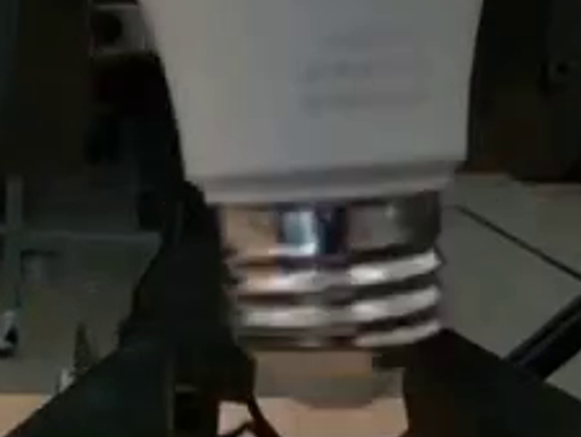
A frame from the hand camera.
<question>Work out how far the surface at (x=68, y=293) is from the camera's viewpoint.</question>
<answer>307.2 cm</answer>
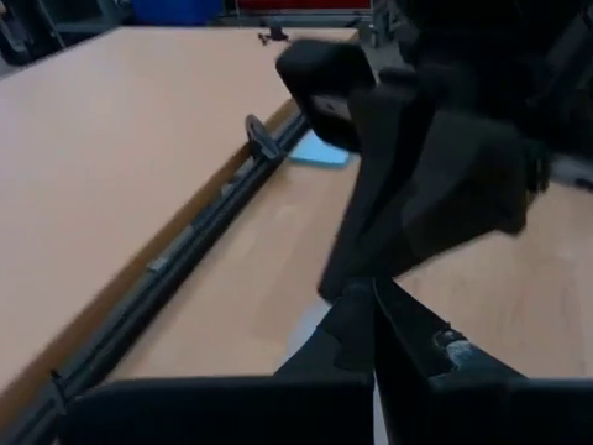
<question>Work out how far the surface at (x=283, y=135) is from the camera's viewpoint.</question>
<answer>54.5 cm</answer>
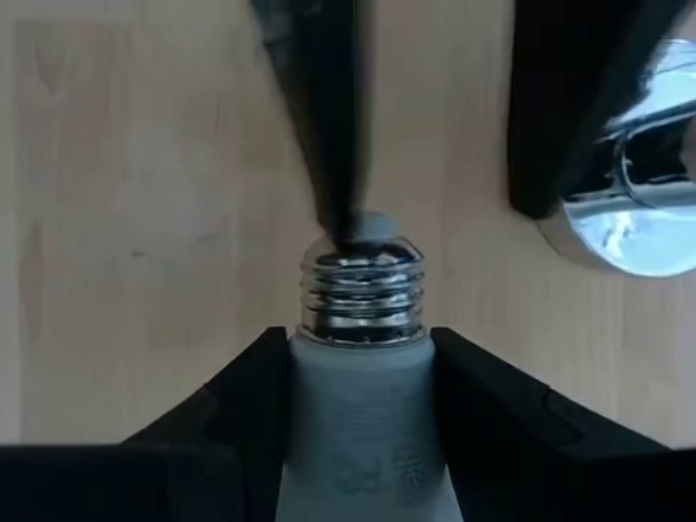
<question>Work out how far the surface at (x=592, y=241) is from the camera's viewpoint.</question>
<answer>20.1 cm</answer>
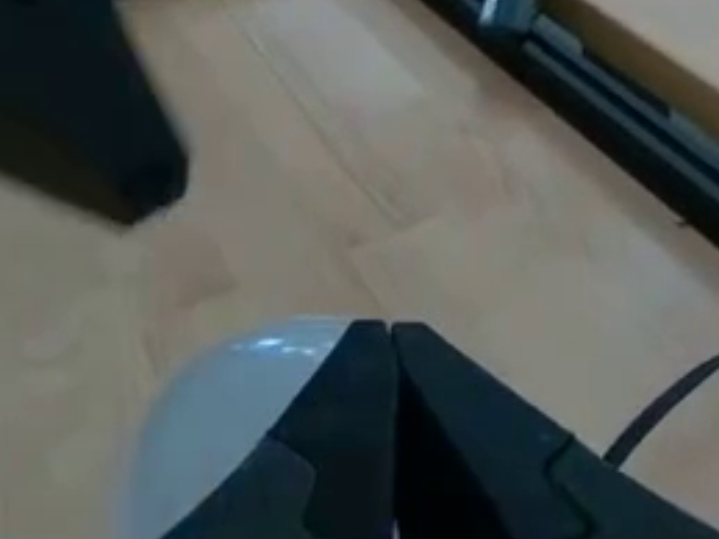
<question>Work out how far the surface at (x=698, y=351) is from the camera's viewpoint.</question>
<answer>30.5 cm</answer>
